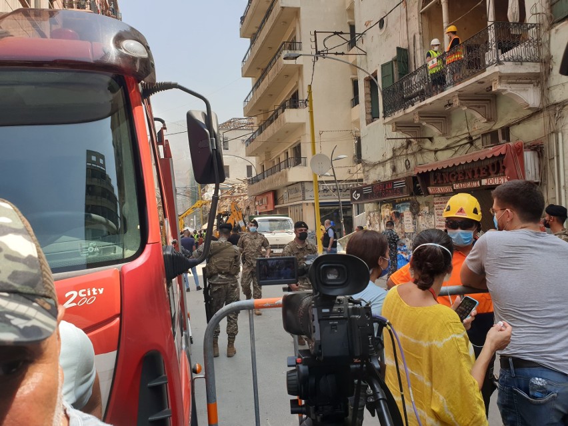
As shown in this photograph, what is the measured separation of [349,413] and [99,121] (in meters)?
1.88

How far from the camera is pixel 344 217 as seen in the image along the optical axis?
2902cm

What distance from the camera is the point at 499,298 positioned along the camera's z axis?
2.34m

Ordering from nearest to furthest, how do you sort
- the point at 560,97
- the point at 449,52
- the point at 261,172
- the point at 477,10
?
the point at 560,97 < the point at 449,52 < the point at 477,10 < the point at 261,172

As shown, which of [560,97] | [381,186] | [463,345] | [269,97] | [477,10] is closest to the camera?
[463,345]

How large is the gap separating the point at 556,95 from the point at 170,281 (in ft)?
30.3

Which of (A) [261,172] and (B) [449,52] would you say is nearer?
(B) [449,52]

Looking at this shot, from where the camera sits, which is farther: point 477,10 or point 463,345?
point 477,10

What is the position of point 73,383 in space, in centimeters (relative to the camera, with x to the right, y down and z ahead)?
(-66, 53, 147)

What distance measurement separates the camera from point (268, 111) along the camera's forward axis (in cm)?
3444

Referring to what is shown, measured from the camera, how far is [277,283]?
2076mm

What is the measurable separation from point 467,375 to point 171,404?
4.64 ft

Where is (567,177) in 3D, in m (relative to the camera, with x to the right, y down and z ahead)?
(5.42, -0.69, 8.91)

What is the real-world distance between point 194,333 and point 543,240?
658 centimetres

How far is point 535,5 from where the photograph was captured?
370 inches

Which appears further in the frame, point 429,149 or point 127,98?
point 429,149

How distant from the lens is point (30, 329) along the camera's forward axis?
759 millimetres

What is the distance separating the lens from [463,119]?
40.2 feet

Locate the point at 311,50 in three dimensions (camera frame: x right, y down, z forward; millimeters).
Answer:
(1579, -9512, 27281)

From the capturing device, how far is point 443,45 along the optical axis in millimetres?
14141

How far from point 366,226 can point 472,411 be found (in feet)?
54.6

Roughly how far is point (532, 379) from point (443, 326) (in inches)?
24.3

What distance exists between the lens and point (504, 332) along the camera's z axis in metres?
2.06
